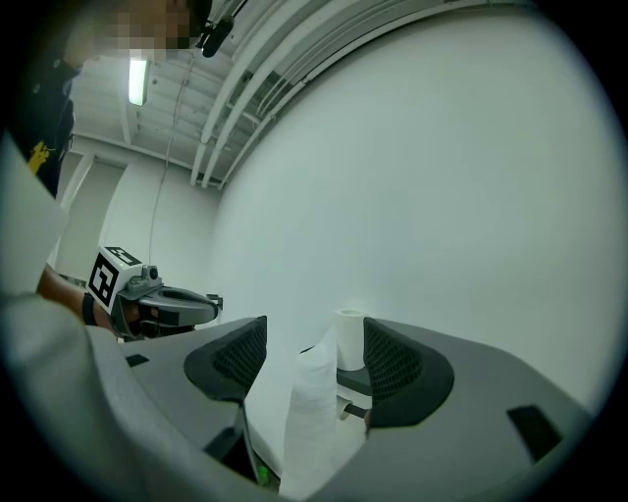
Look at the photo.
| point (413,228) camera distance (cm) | 24 |
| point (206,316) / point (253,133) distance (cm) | 148 |
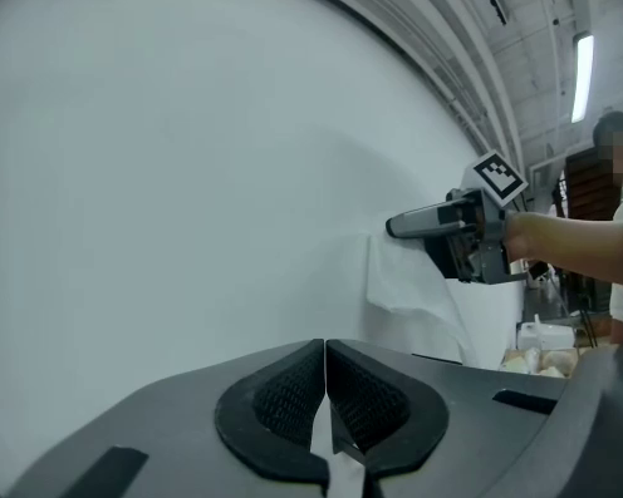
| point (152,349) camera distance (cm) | 11 |
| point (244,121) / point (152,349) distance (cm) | 25 |
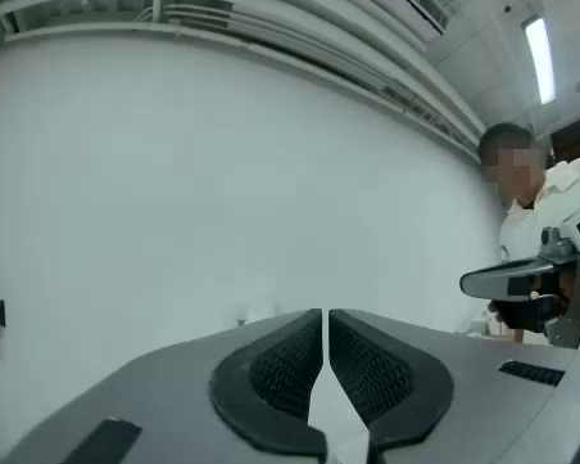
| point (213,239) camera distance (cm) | 68 |
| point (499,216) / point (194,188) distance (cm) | 448 |
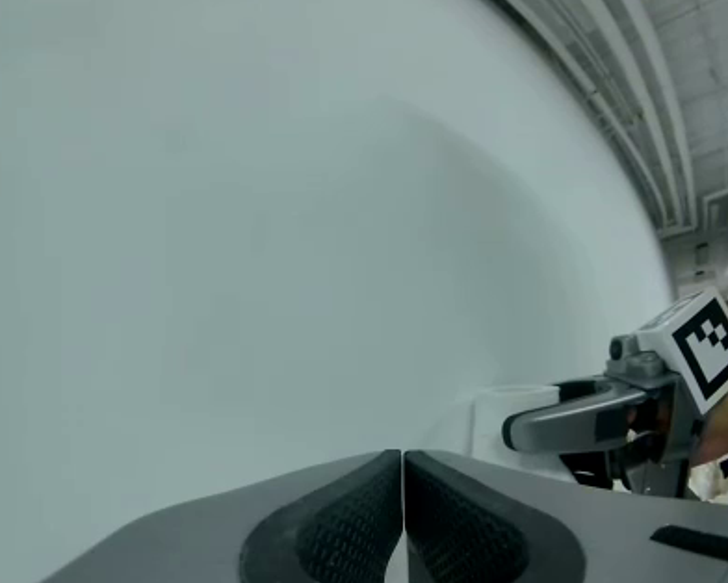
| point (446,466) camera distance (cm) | 8 |
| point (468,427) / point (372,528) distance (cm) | 16 |
